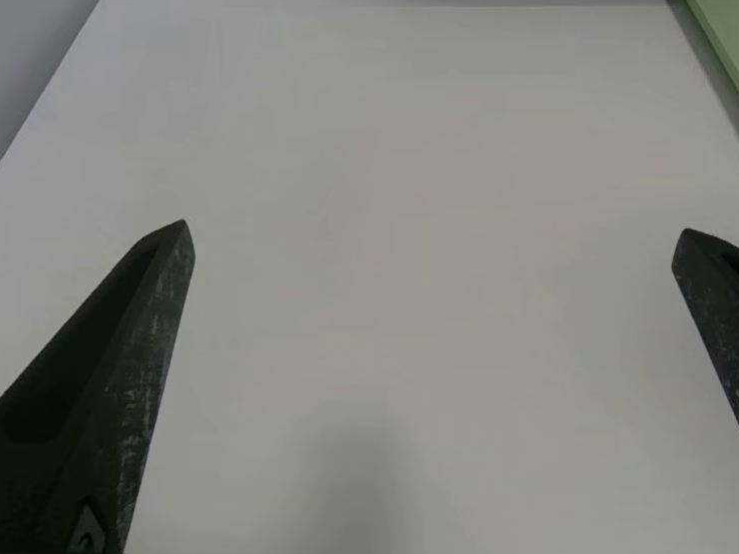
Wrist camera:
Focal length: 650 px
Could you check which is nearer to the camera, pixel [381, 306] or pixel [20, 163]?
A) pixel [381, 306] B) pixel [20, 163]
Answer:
A
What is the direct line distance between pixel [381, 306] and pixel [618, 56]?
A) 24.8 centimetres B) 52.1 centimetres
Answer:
A
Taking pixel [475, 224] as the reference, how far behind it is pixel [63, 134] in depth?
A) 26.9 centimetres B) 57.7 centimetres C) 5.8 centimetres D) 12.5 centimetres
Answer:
C
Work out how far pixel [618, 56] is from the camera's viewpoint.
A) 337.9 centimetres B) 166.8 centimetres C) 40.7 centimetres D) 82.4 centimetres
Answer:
C
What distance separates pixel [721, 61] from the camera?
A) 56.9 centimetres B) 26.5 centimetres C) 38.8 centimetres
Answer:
C
